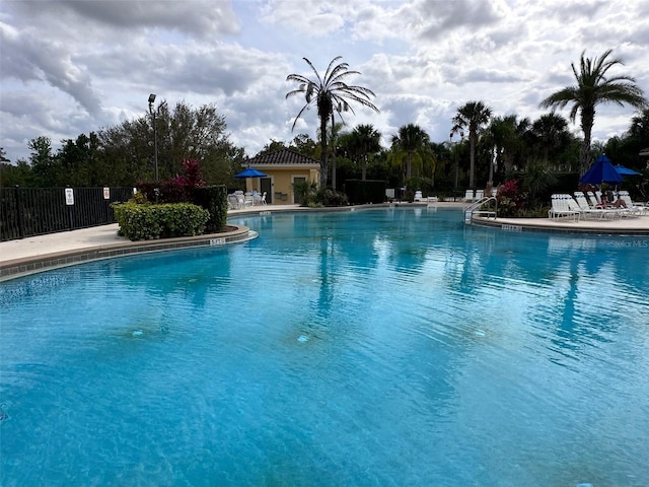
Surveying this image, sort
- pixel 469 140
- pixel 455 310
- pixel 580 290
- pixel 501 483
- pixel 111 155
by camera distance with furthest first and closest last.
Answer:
pixel 469 140 > pixel 111 155 > pixel 580 290 > pixel 455 310 > pixel 501 483

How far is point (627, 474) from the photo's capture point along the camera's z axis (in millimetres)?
2715

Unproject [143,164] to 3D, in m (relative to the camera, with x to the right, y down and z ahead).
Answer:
(-12.44, -5.40, 30.64)

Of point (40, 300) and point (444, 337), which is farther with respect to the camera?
point (40, 300)

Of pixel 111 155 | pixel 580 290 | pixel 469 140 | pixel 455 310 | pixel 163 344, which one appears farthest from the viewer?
pixel 469 140

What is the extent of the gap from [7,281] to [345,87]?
21587 millimetres

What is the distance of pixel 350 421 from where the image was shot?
3322 millimetres

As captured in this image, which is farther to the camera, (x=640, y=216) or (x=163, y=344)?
(x=640, y=216)

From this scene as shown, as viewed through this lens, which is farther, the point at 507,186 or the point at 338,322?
the point at 507,186

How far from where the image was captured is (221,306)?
6348mm

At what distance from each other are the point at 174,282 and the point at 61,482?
540cm

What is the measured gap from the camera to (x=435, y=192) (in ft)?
140

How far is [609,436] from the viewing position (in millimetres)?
3109

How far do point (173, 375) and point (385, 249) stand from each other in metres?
8.30

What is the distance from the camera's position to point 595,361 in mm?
4352

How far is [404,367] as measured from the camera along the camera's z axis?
426 cm

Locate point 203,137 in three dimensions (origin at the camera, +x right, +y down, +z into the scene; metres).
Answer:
(-9.02, -7.89, 33.19)

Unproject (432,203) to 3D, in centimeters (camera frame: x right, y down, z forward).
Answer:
(807, -299, 3331)

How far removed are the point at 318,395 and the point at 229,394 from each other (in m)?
0.76

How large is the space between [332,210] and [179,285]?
59.6 ft

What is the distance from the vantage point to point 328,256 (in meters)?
10.6

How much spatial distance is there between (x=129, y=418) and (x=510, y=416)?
2880mm

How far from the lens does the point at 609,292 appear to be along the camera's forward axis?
7074 millimetres
